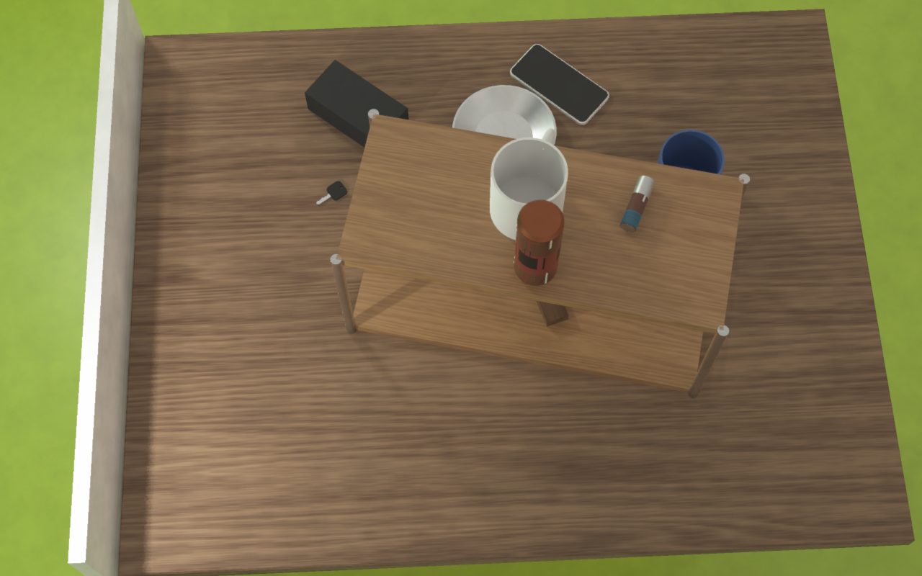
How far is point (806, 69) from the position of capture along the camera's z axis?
81.29 inches

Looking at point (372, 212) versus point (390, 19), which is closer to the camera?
point (372, 212)

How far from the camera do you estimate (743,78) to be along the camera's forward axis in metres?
2.059

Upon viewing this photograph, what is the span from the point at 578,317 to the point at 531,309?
0.066 m

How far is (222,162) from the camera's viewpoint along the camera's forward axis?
200.9 cm

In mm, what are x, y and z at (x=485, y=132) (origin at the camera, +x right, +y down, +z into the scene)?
(36, -227, 2022)

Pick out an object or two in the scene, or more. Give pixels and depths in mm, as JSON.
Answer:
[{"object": "box", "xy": [349, 101], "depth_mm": 1991}, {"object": "battery", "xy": [637, 204], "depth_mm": 1692}]

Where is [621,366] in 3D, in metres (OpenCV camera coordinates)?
(0.216, 0.105, 1.872)

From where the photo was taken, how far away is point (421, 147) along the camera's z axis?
1.747 metres

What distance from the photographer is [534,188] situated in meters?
1.720

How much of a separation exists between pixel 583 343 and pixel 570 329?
0.086ft

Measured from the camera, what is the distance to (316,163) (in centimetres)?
200.8

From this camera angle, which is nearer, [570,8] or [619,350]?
[619,350]

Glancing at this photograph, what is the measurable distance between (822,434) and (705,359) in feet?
0.764

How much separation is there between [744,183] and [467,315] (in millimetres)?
420

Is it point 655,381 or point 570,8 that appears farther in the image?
point 570,8

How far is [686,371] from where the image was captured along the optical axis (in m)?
1.869

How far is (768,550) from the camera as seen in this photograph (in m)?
1.814
